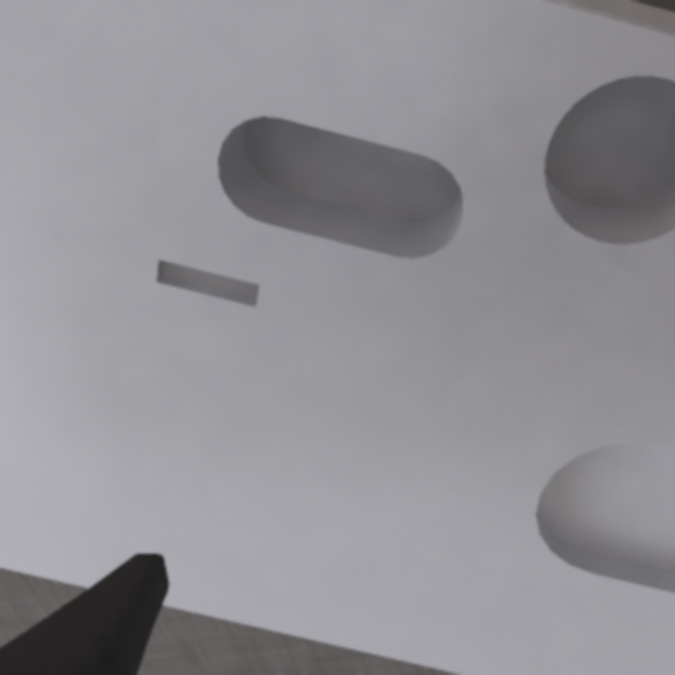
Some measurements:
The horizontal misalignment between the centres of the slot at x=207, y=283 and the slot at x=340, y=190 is 0.029 m.
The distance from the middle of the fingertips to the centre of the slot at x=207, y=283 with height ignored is 0.058 m.
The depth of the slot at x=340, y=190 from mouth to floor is 0.016 m.
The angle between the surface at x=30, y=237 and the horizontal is 0 degrees.
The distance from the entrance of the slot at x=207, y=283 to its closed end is 0.003 m.
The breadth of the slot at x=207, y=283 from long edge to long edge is 0.004 m.
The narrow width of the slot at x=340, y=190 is 0.017 m.
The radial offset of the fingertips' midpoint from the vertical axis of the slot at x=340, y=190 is 0.055 m.
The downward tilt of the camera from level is 58 degrees.
